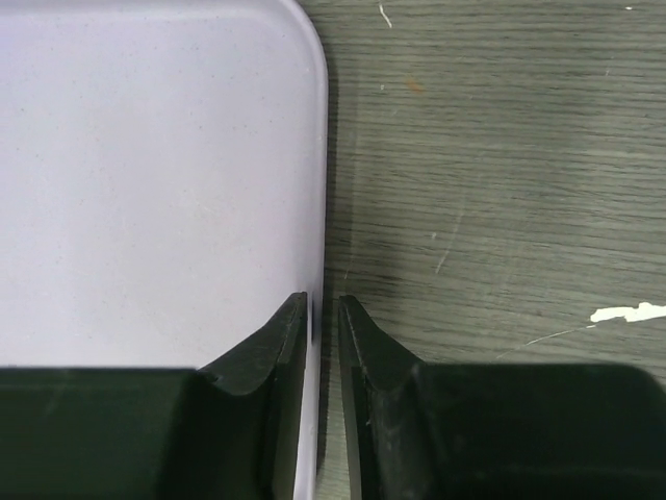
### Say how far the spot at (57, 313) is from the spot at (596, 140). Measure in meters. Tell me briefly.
The 3D distance between the spot at (57, 313) and the spot at (596, 140) comes to 0.22 metres.

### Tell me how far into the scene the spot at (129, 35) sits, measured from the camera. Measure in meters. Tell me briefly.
The spot at (129, 35) appears at a camera distance of 0.15 metres.

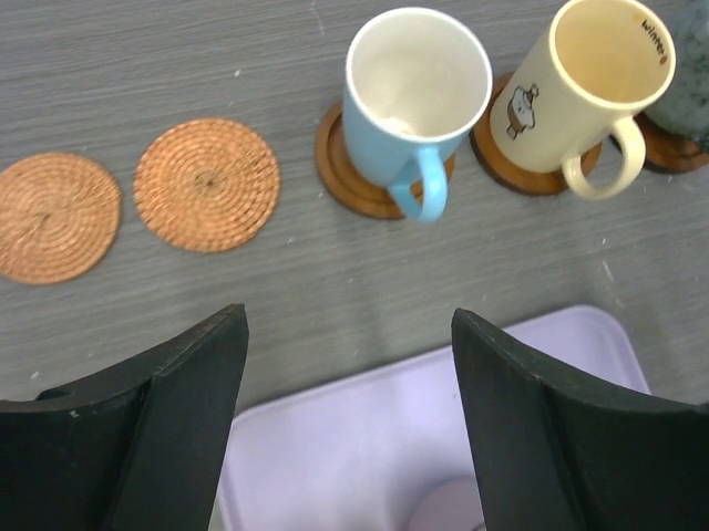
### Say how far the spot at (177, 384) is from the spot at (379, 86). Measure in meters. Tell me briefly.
The 3D distance between the spot at (177, 384) and the spot at (379, 86) comes to 0.26 metres.

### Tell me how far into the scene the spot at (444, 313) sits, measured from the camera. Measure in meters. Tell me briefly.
The spot at (444, 313) appears at a camera distance of 0.32 metres.

